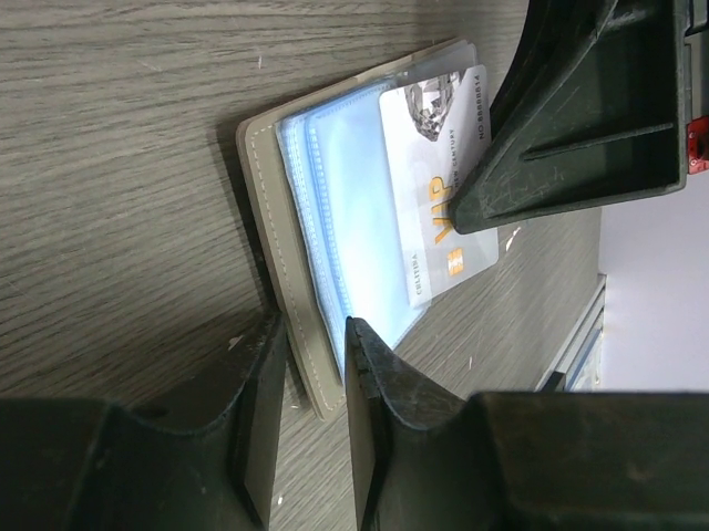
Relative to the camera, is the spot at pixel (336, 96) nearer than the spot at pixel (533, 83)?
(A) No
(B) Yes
(B) Yes

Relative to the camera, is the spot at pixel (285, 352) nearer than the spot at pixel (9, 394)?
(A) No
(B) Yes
(A) No

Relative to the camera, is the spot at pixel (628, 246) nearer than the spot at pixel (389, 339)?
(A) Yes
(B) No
(B) No

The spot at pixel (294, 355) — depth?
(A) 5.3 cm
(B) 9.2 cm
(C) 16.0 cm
(C) 16.0 cm

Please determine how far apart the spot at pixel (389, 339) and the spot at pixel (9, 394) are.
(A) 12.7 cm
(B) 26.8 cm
(A) 12.7 cm

